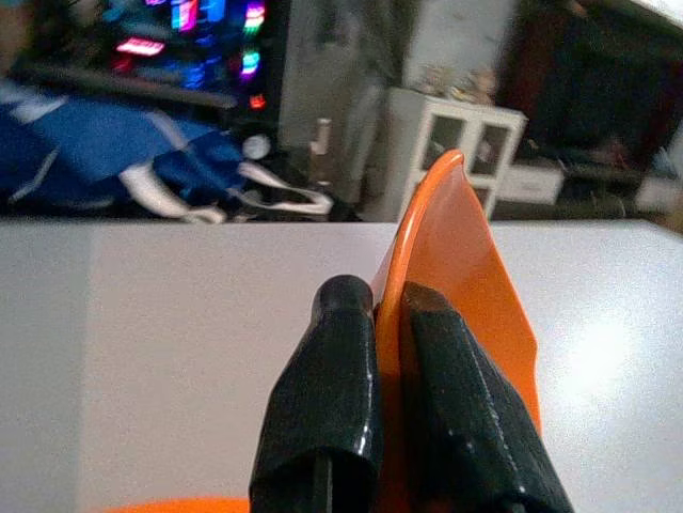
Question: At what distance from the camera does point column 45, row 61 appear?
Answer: Point column 45, row 61 is at a depth of 86.6 cm.

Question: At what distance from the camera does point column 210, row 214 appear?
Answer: Point column 210, row 214 is at a depth of 63.4 cm.

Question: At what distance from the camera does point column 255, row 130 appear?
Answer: Point column 255, row 130 is at a depth of 91.7 cm.

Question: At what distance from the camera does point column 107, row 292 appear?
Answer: Point column 107, row 292 is at a depth of 40.2 cm.

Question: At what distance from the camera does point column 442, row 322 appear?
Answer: Point column 442, row 322 is at a depth of 7.3 cm.

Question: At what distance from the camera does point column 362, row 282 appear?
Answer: Point column 362, row 282 is at a depth of 8.8 cm.

